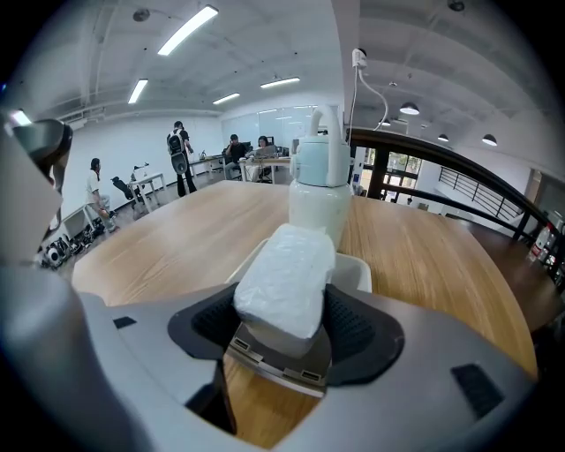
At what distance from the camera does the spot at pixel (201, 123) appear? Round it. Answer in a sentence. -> From the viewpoint of this photo, the spot at pixel (201, 123) is 419cm away.
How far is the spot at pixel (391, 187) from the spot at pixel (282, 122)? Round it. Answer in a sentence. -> The vector from the spot at pixel (391, 187) to the spot at pixel (282, 122) has a length of 507cm.
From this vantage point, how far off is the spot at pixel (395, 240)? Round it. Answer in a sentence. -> From the lens, the spot at pixel (395, 240) is about 25cm away.
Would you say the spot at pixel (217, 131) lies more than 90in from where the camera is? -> Yes.
